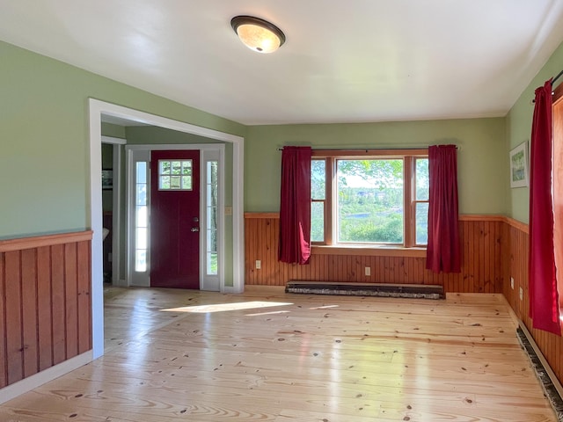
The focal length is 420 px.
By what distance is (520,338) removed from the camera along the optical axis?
11.5ft

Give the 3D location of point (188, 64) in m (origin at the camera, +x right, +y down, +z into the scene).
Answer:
(-0.66, -1.03, 2.96)

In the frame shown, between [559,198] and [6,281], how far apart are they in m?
3.46

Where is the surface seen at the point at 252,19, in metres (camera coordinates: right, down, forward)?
(-0.15, -0.98, 2.15)

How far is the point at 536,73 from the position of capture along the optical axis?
10.3ft

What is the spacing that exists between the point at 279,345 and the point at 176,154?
3160mm

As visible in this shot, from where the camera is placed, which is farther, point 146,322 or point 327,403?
point 146,322

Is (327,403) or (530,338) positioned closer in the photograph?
(327,403)

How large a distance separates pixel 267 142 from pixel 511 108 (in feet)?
9.39

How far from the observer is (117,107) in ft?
11.1

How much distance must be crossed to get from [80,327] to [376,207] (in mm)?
3607

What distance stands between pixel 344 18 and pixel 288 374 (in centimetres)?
231

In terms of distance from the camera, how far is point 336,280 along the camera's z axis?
5.42 m

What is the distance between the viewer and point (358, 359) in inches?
127

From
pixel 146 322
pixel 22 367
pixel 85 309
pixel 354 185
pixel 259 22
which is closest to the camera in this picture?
pixel 259 22

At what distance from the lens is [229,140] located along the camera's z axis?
5184 mm

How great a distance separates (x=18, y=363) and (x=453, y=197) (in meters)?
4.47

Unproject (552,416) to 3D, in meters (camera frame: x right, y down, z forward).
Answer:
(1.52, 1.15, 2.35)

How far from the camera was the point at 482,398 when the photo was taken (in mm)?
2572

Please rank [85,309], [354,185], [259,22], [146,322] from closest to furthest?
[259,22] → [85,309] → [146,322] → [354,185]

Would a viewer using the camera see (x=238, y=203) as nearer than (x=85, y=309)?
No

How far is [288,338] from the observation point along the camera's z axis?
3.69 meters

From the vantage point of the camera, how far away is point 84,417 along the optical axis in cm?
240
